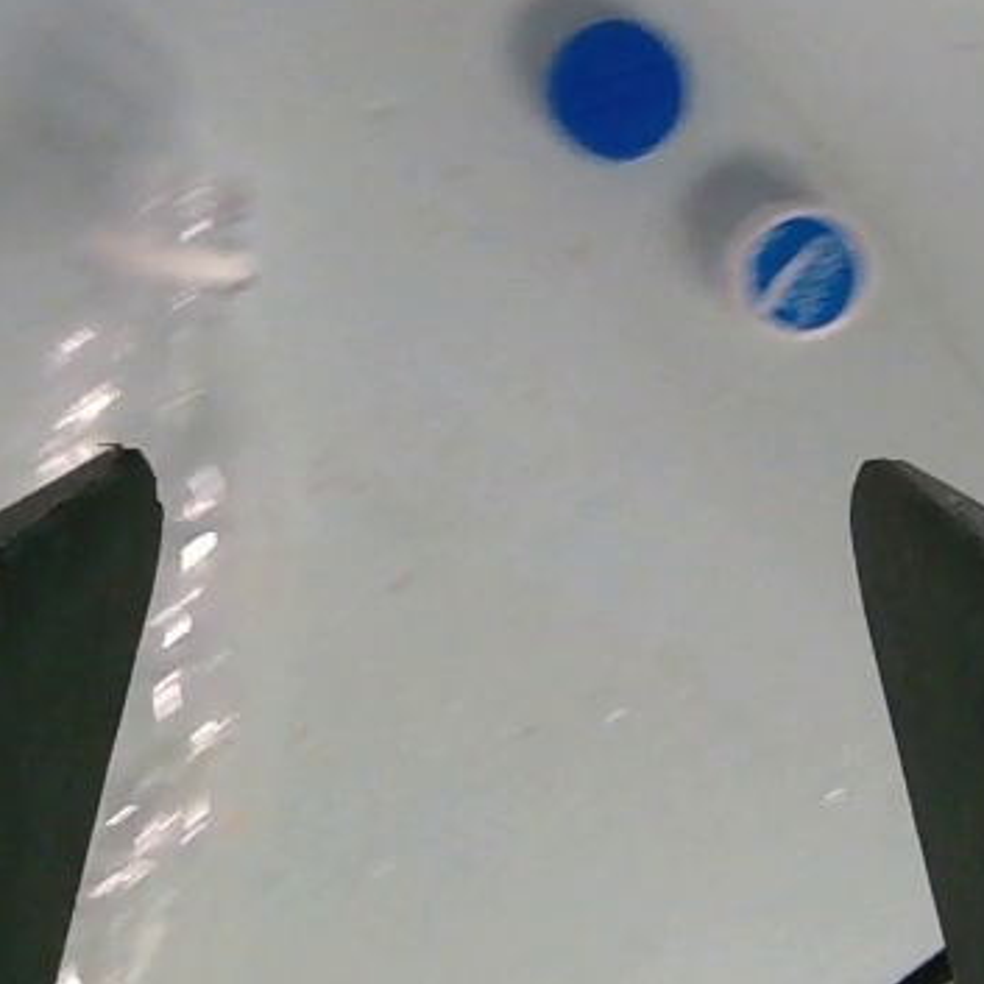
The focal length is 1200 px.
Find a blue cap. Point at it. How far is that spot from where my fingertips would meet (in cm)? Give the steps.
Where the fingertips would meet: at (495, 488), depth ≈ 14.9 cm
Blue cap: at (617, 79), depth ≈ 25.1 cm
Ahead = object depth − fingertip depth = 25.1 − 14.9 = 10.2 cm
Right of the fingertips ≈ 2.4 cm
Down from the fingertips ≈ -7.3 cm
Total distance = √(ahead² + right² + down²) = √(10.2² + 2.4² + (-7.3)²) = 12.8 cm
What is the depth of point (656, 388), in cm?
27.2
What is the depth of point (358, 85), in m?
0.26
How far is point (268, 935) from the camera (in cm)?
28.7
